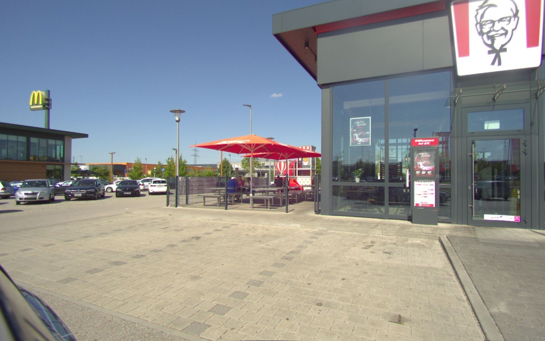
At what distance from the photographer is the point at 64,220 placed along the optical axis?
9452mm

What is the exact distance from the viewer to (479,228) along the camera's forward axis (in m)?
6.79

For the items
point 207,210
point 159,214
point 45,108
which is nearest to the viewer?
point 159,214

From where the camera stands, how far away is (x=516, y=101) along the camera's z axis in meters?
6.93

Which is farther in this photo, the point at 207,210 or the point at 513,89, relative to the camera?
the point at 207,210

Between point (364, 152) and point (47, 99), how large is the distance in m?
74.5

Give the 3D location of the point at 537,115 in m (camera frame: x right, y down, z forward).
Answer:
(6.40, -1.26, 6.74)

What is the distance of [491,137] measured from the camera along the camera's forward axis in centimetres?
714

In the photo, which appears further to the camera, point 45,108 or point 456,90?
point 45,108

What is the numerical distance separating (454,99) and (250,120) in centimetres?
1250

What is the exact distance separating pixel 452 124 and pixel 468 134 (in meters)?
0.45

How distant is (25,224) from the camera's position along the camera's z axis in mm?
8853

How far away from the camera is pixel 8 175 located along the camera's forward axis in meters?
42.6

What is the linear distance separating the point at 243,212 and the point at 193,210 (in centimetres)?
217

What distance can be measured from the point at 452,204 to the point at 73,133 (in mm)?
57427

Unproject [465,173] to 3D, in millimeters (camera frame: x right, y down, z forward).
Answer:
(5132, 97, 7368)

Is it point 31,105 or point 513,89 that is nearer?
point 513,89

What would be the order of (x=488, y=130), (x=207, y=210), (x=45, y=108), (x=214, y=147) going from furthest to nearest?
(x=45, y=108) > (x=214, y=147) > (x=207, y=210) > (x=488, y=130)

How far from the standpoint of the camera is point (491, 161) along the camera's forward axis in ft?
91.6

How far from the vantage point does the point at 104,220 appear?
9.17 metres

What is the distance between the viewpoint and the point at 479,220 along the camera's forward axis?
23.5 ft

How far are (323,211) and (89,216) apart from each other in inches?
328

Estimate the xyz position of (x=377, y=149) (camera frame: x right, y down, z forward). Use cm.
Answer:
(321, -57, 831)
